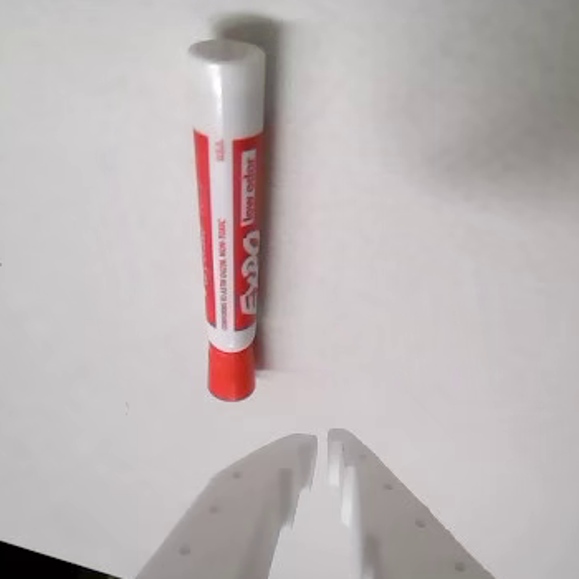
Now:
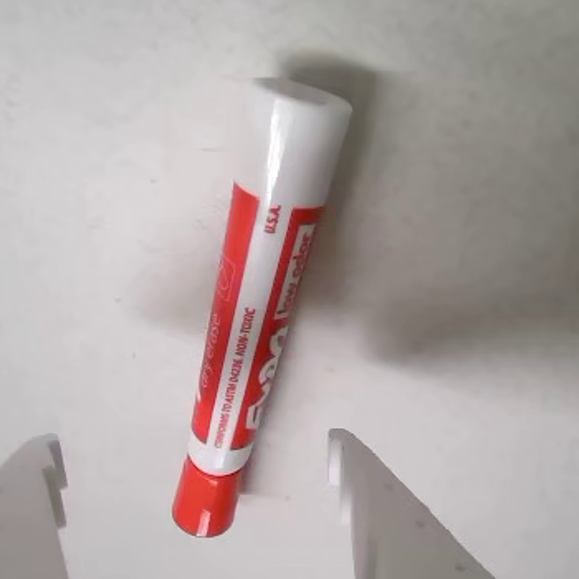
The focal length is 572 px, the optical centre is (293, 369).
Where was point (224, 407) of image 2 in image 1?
[222, 298]
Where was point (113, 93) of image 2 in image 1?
[104, 68]
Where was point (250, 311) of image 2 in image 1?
[222, 222]
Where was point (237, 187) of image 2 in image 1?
[195, 130]
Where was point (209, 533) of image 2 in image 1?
[236, 398]
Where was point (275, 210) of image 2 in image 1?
[220, 144]
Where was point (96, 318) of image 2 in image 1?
[129, 240]
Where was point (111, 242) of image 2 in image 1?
[127, 180]
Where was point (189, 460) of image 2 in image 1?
[209, 341]
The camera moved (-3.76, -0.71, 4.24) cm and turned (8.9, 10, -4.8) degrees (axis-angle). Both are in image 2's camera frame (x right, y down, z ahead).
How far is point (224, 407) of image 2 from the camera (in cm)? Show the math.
Same point in image 1: (222, 298)
Lens distortion: small
With the camera's turn undone = (222, 298) rotated by (-8.9, -10, 4.8) degrees = (121, 376)
Disparity in x = 121 − 224 = -103 px
Pixels from centre = 121 − 293 = -172 px
Depth = (focal length × move right − pixels from centre × move ahead) ÷ disparity = (572 × (-3.76) − (-172) × 4.24) ÷ (-103) = (-2150.72 − (-729.28)) ÷ (-103) = -1421.44 ÷ (-103) = 13.8 cm
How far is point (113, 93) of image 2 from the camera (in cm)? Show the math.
Same point in image 1: (104, 68)
Lens distortion: small
With the camera's turn undone = (104, 68) rotated by (-8.9, -10, 4.8) degrees = (27, 139)
Disparity in x = 27 − 113 = -86 px
Pixels from centre = 27 − 293 = -266 px
Depth = (focal length × move right − pixels from centre × move ahead) ÷ disparity = (572 × (-3.76) − (-266) × 4.24) ÷ (-86) = (-2150.72 − (-1127.84)) ÷ (-86) = -1022.88 ÷ (-86) = 11.9 cm
